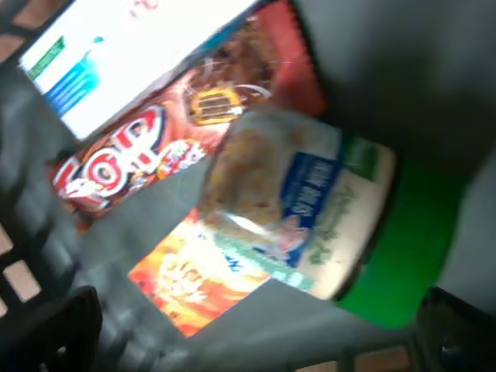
**Tell me how long the green lid located at [421, 258] is, end to end. [centimeters] Tell me briefly.**
Probably 5.5cm.

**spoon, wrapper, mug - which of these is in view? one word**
Wrapper

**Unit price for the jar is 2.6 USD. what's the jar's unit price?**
The jar's unit price is 2.6 USD.

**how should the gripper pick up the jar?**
Grip its sides gently

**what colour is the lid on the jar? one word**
Green

